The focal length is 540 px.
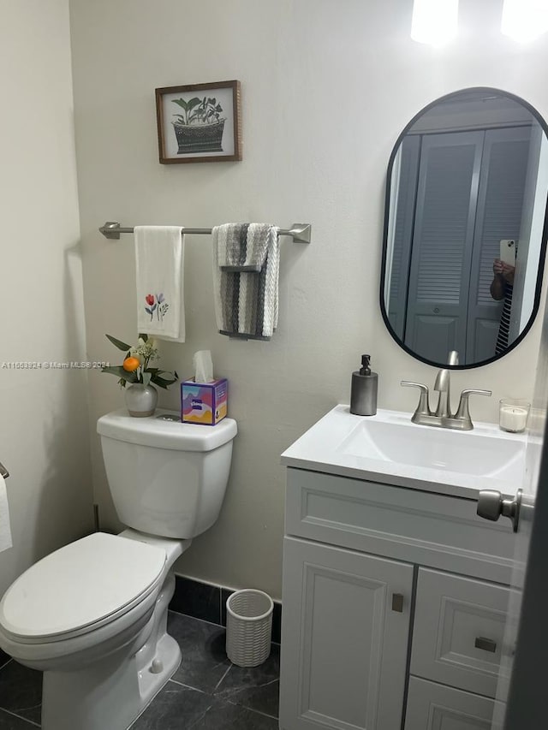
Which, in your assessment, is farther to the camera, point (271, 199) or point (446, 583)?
point (271, 199)

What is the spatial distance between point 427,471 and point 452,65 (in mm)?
1031

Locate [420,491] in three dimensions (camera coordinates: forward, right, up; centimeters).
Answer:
(113, 31, -27)

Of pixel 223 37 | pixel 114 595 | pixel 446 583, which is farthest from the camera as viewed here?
pixel 223 37

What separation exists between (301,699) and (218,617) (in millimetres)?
659

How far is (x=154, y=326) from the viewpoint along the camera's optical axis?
1754 millimetres

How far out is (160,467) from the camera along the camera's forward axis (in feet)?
5.45

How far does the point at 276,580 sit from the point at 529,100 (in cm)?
162

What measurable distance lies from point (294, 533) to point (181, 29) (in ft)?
5.01

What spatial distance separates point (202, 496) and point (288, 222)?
892 millimetres

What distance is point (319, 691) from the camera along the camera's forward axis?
134cm

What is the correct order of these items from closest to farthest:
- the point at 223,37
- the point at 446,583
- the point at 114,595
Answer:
1. the point at 446,583
2. the point at 114,595
3. the point at 223,37

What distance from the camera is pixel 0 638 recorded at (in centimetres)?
127

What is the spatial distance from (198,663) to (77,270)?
141 centimetres

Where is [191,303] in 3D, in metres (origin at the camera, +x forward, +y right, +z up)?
(1.81, -0.28, 0.21)

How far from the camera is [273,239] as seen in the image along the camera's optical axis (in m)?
1.55

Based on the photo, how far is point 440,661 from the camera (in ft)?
3.84

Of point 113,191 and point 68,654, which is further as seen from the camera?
point 113,191

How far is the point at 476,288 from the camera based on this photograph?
1.46 metres

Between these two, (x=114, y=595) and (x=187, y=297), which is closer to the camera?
(x=114, y=595)

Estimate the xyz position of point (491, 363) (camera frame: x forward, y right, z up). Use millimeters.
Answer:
(1460, 595, 5)

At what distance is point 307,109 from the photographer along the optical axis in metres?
1.55

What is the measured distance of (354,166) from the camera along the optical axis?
1522mm
